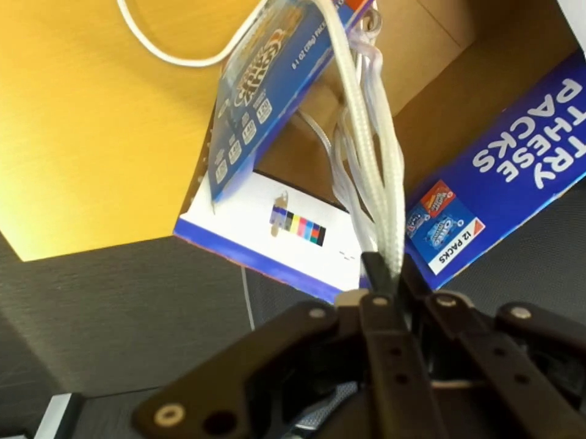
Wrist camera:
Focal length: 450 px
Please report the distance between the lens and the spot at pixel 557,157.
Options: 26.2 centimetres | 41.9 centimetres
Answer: 26.2 centimetres
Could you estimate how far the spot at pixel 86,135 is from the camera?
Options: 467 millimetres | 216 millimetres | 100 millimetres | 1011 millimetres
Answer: 467 millimetres
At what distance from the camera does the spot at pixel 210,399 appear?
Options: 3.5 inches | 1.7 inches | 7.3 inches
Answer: 3.5 inches
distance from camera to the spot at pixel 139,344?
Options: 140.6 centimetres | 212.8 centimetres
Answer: 212.8 centimetres
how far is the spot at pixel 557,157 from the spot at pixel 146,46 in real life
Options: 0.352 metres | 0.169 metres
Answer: 0.352 metres
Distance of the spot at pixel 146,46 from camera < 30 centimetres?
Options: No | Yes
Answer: No
